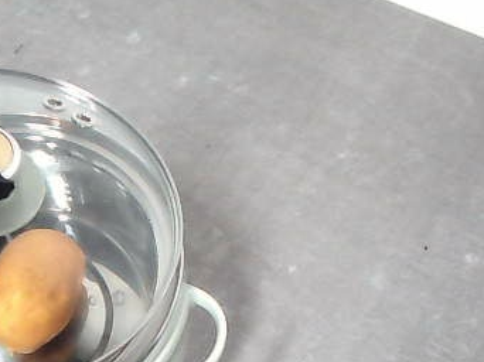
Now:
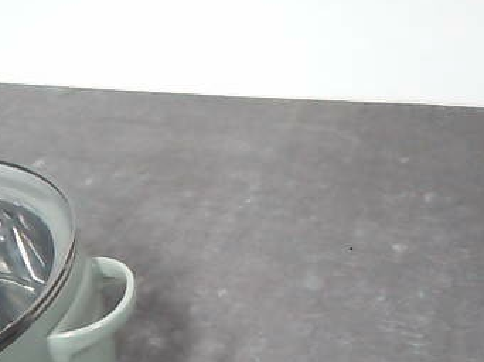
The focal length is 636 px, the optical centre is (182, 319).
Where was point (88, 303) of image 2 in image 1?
[184, 333]
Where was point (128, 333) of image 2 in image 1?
hidden
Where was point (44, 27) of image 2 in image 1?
out of view
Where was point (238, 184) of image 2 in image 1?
[335, 129]
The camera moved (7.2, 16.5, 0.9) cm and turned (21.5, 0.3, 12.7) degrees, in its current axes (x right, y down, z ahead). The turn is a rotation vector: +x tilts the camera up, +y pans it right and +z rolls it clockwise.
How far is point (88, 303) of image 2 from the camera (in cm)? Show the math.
Same point in image 1: (184, 333)
Lens distortion: small
With the camera's turn undone = (184, 333) rotated by (-21.5, -0.3, -12.7) degrees = (212, 583)
Disparity in y = 583 − 303 = 280 px
Pixels from centre = 583 − 319 = 264 px
Depth = (focal length × move down − pixels from centre × move ahead) ÷ disparity = (636 × 16.5 − 264 × 0.9) ÷ 280 = (10494 − 237.6) ÷ 280 = 10256.4 ÷ 280 = 36.6 cm
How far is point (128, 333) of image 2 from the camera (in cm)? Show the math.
Same point in image 1: hidden, so can't triangulate
Depth by eye ≈ 50.9 cm
